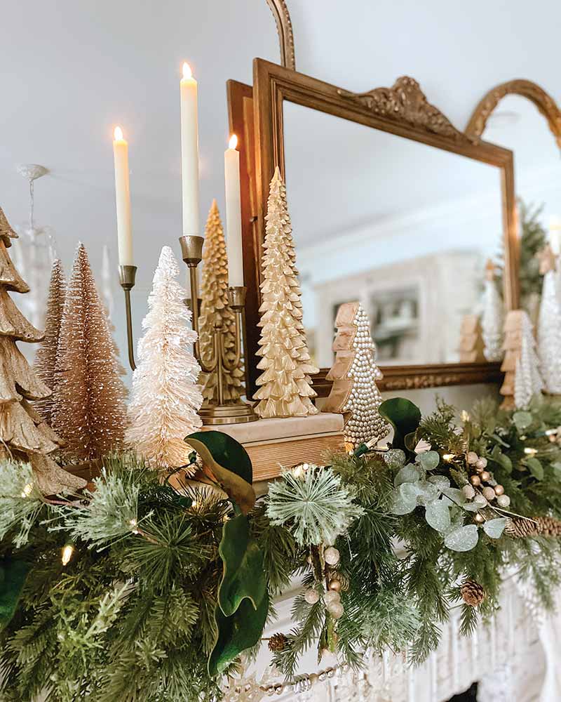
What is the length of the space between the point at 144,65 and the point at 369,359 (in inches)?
22.9

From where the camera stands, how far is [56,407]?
2.22 feet

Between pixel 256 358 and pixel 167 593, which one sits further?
pixel 256 358

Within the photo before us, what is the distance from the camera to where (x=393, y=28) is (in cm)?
111

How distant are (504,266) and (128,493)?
1.16 meters

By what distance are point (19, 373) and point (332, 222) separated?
674 mm

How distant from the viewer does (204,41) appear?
87 cm

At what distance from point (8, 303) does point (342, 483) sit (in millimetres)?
418

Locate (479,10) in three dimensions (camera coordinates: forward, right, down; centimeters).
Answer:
(120, 46, -79)

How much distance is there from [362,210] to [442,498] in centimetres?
66

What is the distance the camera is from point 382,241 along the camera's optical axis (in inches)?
46.1

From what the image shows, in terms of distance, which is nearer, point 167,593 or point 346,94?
point 167,593

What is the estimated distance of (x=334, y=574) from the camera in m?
0.58

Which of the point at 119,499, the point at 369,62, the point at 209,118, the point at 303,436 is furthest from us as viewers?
the point at 369,62

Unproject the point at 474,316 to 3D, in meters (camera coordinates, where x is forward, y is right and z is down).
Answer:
(1.26, 0.47, -0.08)

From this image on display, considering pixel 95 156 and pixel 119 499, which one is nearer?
pixel 119 499

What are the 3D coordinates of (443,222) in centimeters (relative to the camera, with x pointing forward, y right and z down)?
(123, 39, -30)

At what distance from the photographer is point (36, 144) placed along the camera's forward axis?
28.9 inches

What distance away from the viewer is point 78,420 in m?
0.68

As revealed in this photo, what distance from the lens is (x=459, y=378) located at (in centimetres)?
121

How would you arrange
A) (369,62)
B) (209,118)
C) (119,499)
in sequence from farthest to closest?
1. (369,62)
2. (209,118)
3. (119,499)

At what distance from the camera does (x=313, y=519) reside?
1.69 feet

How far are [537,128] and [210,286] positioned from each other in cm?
121
